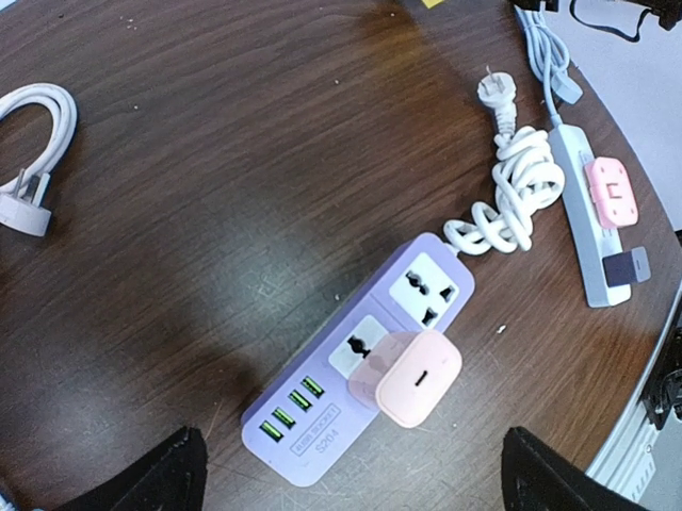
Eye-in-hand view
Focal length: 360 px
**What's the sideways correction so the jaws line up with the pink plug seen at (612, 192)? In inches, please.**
9.1 in right

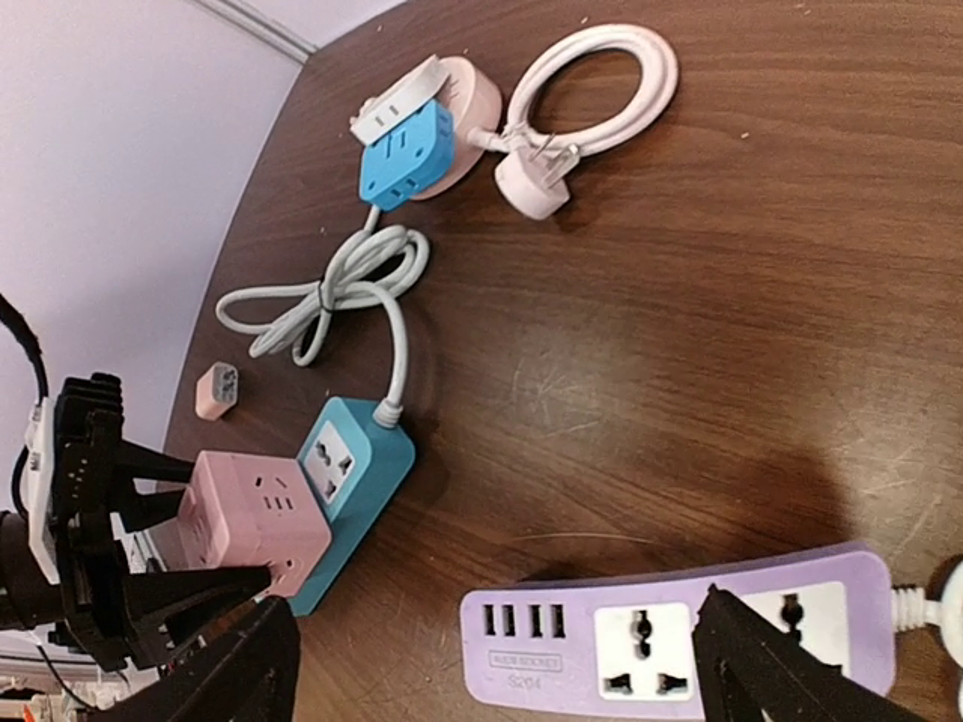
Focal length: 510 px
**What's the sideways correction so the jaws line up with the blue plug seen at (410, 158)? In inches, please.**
1.8 in left

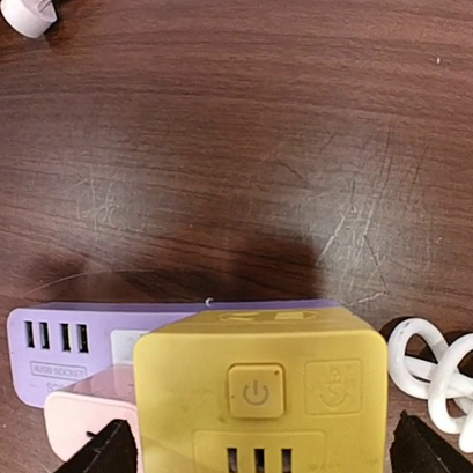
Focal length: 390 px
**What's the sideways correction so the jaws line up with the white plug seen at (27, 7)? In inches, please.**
5.3 in left

